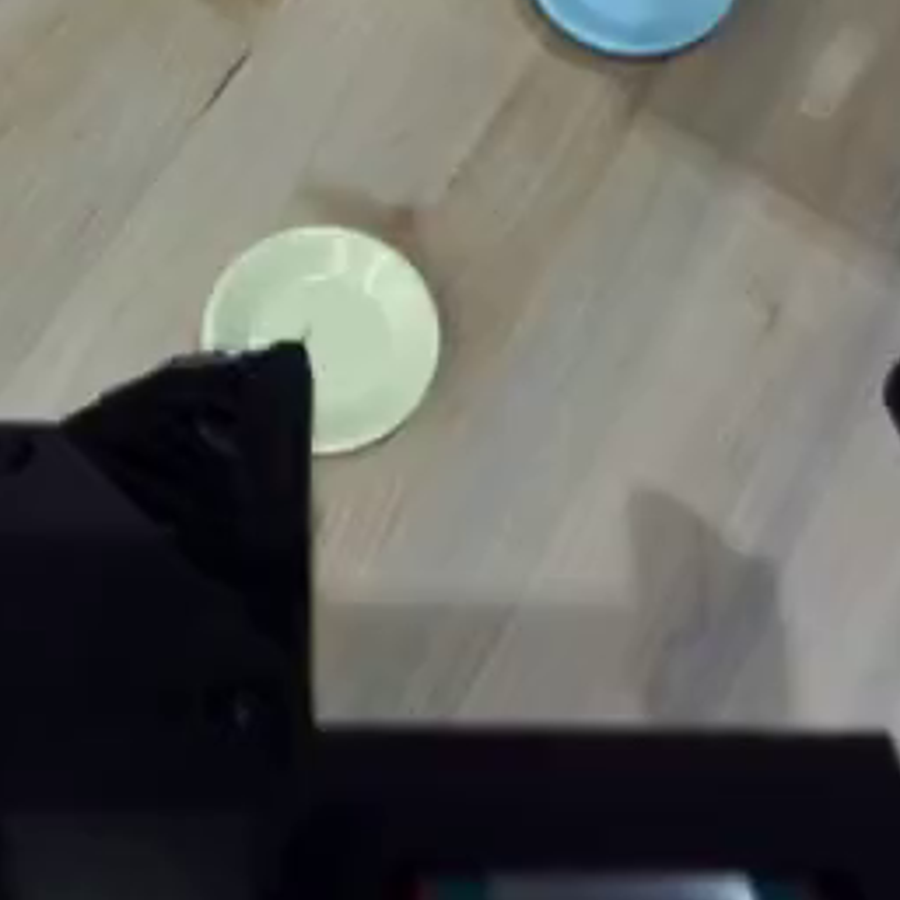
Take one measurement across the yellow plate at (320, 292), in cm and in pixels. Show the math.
Actual size ≈ 7.8 cm
Opposite edges: (249, 251), (415, 406)
Size in the image = √((415 − 249)² + (406 − 251)²) = 227 px
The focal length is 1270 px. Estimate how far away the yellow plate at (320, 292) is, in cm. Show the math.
Depth = focal length × actual size / size in the image = 1270 × 7.8 / 227 = 43.6 cm
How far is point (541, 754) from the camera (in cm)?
9.5
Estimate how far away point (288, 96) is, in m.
0.467
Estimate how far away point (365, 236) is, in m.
0.449
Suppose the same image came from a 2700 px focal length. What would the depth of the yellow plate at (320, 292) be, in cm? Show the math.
Depth = focal length × actual size / size in the image = 2700 × 7.8 / 227 = 92.8 cm
